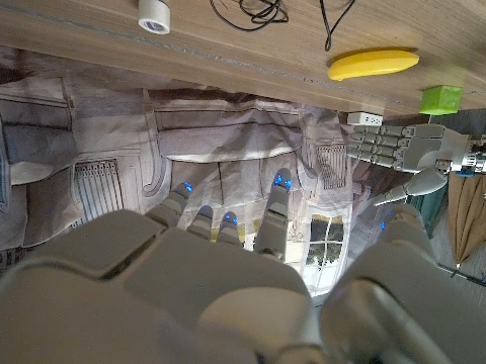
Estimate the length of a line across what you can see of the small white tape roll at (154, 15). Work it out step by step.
True size ≈ 4.2 cm
Edge pixels: (138, 17), (170, 17)
Size in pixels = 170 - 138 = 32 px
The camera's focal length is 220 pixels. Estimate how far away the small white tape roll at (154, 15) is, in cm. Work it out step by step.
Distance from the camera = focal length × true size / size in pixels = 220 × 4.2 / 32 = 28.9 cm
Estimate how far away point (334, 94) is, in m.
0.716
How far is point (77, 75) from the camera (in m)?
0.587
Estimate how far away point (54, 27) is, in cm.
41.7
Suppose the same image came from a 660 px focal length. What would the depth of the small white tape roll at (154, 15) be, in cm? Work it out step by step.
Distance from the camera = focal length × true size / size in pixels = 660 × 4.2 / 32 = 86.6 cm
